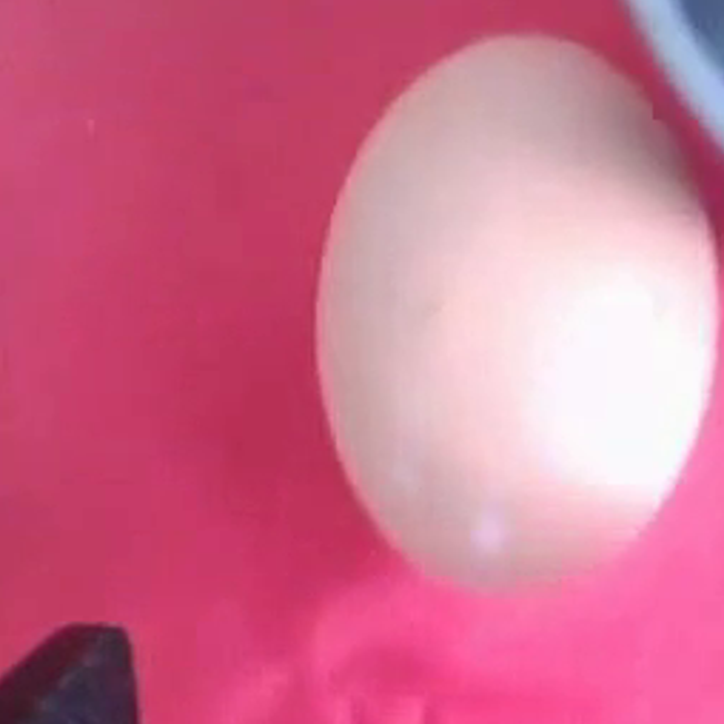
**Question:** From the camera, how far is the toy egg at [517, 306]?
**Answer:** 0.133 m

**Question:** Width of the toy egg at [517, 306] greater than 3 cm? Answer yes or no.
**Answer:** yes

